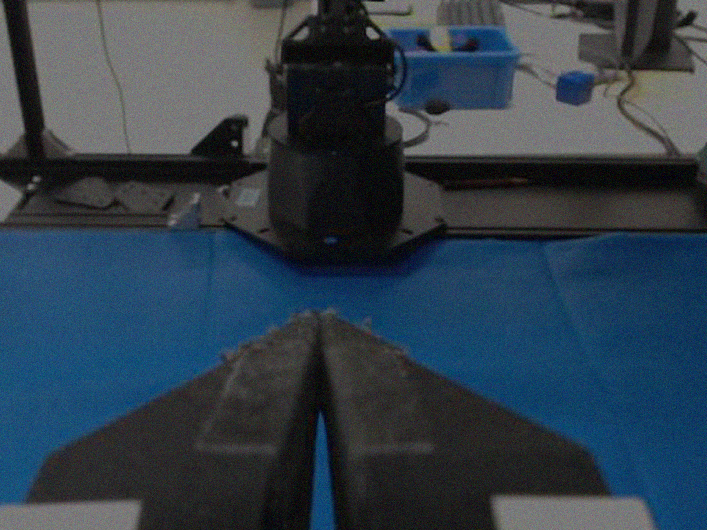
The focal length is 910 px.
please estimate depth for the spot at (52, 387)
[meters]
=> Close to 0.620m.
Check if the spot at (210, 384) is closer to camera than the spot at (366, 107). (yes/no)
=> yes
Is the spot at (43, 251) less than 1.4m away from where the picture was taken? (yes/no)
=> yes
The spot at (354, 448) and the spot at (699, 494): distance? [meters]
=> Around 0.518m, point to point.
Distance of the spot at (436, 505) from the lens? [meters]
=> Somewhere near 0.078m.
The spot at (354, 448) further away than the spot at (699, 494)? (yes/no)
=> no
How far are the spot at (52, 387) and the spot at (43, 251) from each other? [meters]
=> It's about 0.204m.
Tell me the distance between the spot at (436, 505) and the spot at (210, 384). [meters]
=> My estimate is 0.043m.
